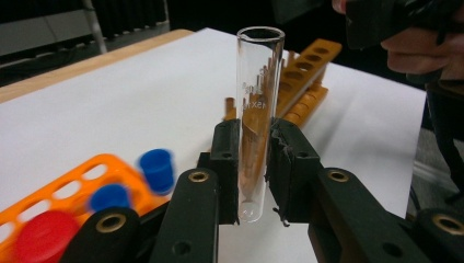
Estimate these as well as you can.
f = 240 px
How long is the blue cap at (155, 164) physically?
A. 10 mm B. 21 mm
B
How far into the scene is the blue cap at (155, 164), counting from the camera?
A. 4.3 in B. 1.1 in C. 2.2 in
A
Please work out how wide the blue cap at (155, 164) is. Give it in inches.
0.5 in
